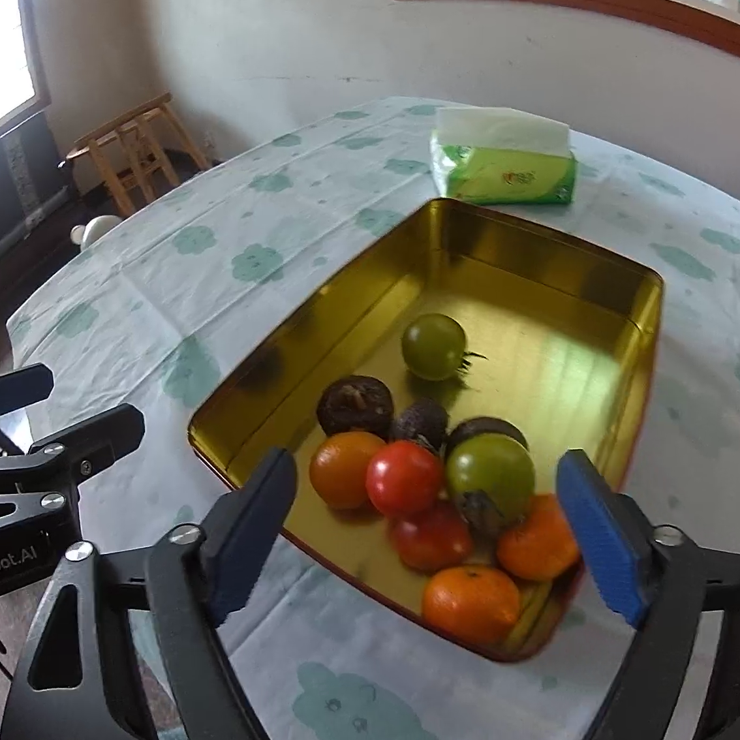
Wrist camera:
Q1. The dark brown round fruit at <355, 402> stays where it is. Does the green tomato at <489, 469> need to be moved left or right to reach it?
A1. Left.

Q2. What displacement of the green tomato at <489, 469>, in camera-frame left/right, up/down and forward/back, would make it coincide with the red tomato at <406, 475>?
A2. Left 3.1 cm, down 0.4 cm, forward 0.6 cm.

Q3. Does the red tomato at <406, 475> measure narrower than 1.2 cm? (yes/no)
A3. No.

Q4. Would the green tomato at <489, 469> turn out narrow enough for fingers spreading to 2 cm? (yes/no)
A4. No.

